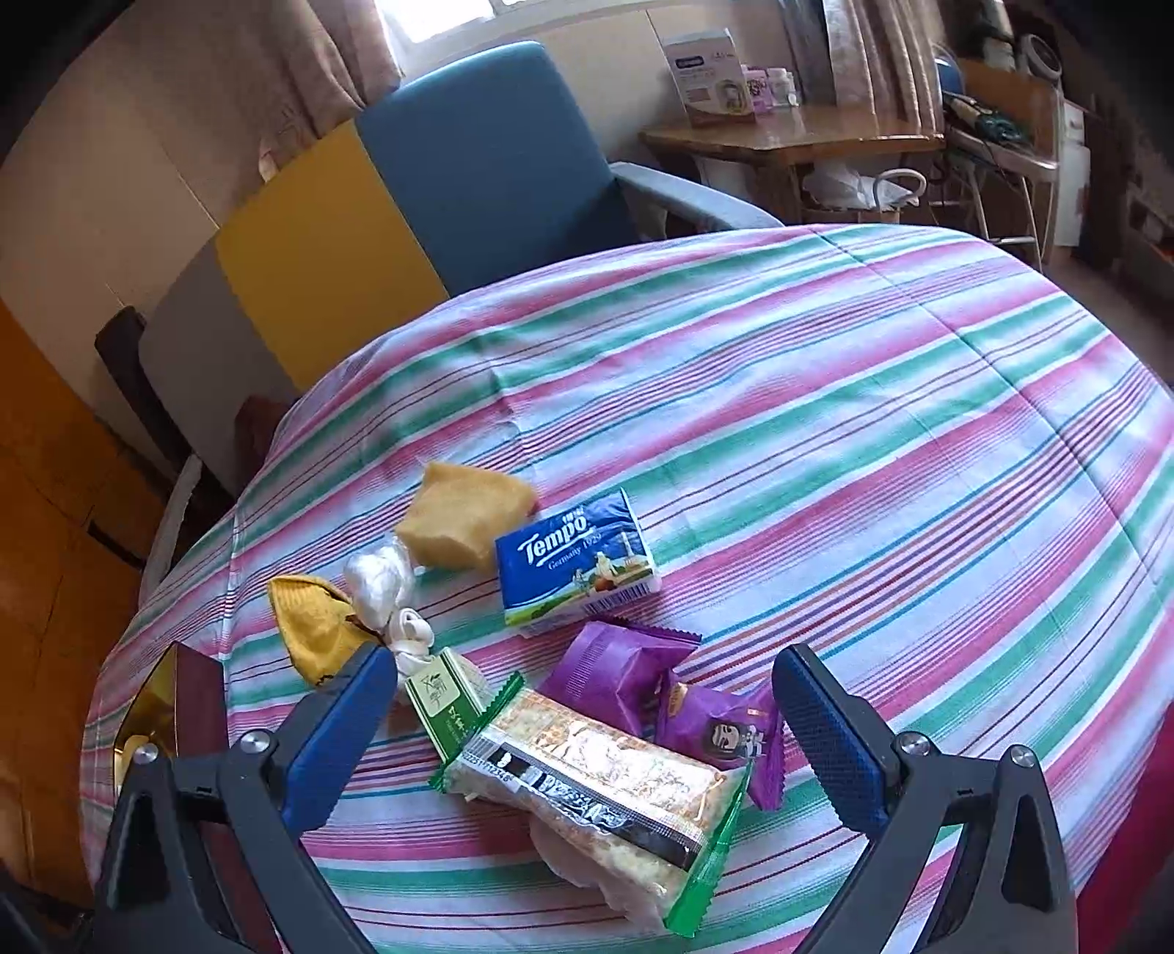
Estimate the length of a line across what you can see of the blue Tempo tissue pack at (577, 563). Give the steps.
Actual size ≈ 7.3 cm
Endpoints: (502, 593), (643, 538)
Size in the image = √((643 - 502)² + (593 - 538)²) = 151 px
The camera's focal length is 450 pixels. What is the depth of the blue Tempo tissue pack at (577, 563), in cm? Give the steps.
Depth = focal length × actual size / size in the image = 450 × 7.3 / 151 = 21.8 cm
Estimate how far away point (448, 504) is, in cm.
25.5
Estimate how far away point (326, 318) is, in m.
0.716
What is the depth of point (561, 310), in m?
0.346
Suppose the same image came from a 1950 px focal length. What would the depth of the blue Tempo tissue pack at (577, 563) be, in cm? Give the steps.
Depth = focal length × actual size / size in the image = 1950 × 7.3 / 151 = 94.3 cm
